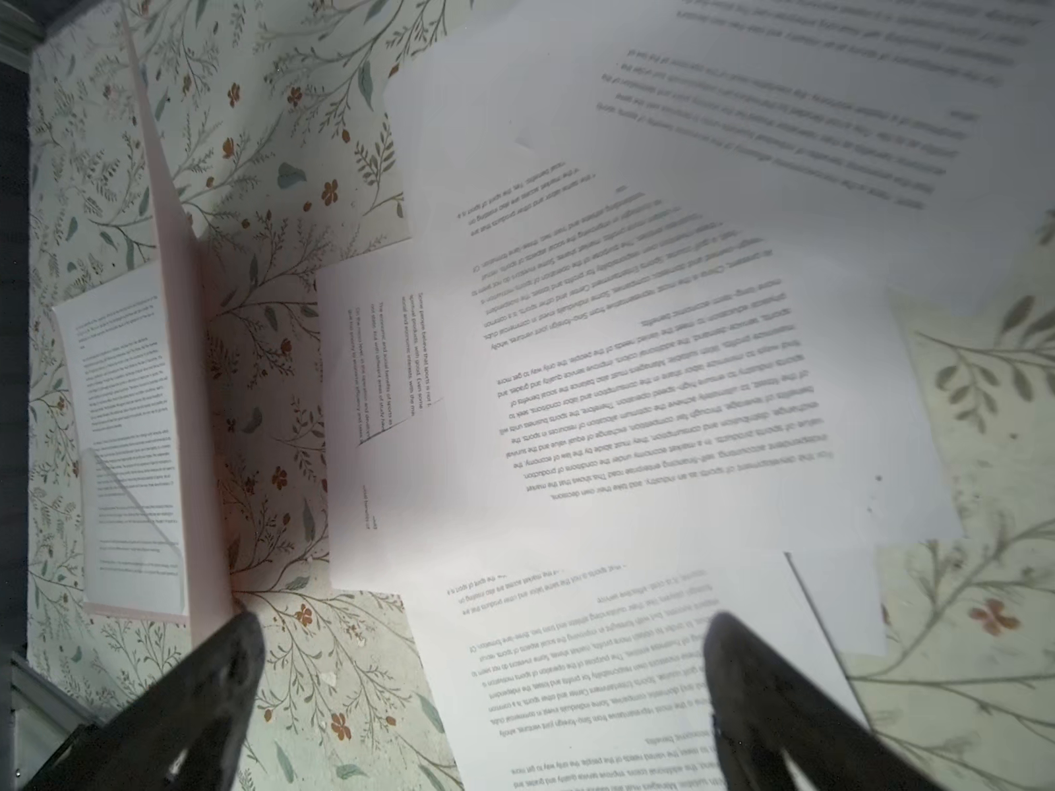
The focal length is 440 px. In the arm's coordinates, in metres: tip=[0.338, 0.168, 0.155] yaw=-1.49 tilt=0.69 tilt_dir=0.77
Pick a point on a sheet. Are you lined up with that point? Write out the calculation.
Sheet: at (879, 130)
Where the gripper would land if lowered straight down: (613, 502)
Error right in the picture ~ 0.108 m
Error up in the picture ~ 0.147 m
Picture right, in the arm's axes = (cos(yaw), sin(yaw)) = (cos(-1.49), sin(-1.49)) = (0.081, -0.997)
Picture up, in the arm's axes = (-sin(yaw), cos(yaw)) = (0.997, 0.081)
Move = error right * picture right + error up * picture up = 0.108 * (0.081, -0.997) + 0.147 * (0.997, 0.081) = (0.155, -0.096) m
Goal = tip + move = (0.338, 0.168) + (0.155, -0.096) = (0.493, 0.072) m
Length of the move = sqrt(0.155**2 + (-0.096)**2) = 0.182 m
Lined up (within 0.02 m)? 0.182 >= 0.02, so no
